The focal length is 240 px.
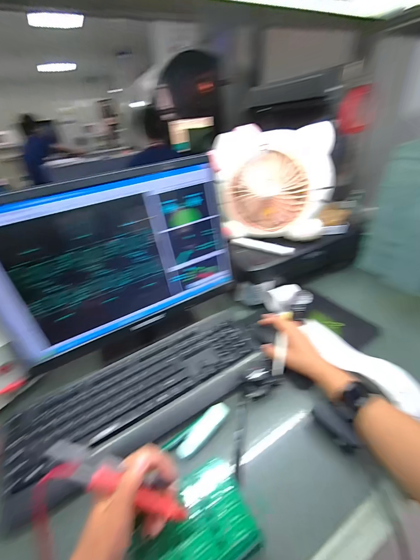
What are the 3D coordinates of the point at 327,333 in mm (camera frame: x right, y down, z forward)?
(253, 116, 523)

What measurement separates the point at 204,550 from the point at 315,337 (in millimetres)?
392

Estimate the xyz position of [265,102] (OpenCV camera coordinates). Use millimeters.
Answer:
(486, -1558, 2131)

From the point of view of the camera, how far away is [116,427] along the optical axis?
373mm

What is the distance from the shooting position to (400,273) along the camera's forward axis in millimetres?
617

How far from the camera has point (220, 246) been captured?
54.1cm

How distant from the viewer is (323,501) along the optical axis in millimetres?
308

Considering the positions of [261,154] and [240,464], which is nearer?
[240,464]

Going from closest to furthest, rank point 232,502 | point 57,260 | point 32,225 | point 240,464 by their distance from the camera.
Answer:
1. point 232,502
2. point 240,464
3. point 57,260
4. point 32,225

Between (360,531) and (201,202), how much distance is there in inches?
20.61

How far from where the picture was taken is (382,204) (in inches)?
24.35

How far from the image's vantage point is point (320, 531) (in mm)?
291

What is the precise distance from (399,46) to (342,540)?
2163 mm

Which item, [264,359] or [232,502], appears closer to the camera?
[232,502]

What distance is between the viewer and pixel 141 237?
45.4cm

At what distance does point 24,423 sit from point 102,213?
0.73 metres

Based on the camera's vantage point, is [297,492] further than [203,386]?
No

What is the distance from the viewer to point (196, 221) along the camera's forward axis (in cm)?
49.6

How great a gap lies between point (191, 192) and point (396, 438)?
1.617 ft

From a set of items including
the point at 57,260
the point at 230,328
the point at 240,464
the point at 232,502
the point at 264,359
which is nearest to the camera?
the point at 232,502

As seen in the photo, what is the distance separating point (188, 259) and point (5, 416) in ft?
1.38

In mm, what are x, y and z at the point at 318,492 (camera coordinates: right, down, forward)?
(141, 276, 315)

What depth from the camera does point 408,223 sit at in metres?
0.57
